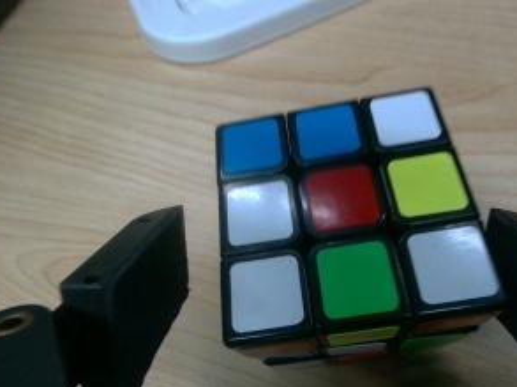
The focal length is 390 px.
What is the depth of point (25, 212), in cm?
16.6
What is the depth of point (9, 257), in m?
0.157
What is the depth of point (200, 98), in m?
0.182
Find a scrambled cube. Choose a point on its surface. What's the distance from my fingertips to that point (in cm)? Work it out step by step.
Where the fingertips would meet: at (324, 234), depth ≈ 11.2 cm
Scrambled cube: at (353, 230), depth ≈ 7.1 cm
Ahead = object depth − fingertip depth = 7.1 − 11.2 = -4.1 cm
Right of the fingertips ≈ 0.2 cm
Down from the fingertips ≈ -0.3 cm
Distance = √(ahead² + right² + down²) = √((-4.1)² + 0.2² + (-0.3)²) = 4.1 cm
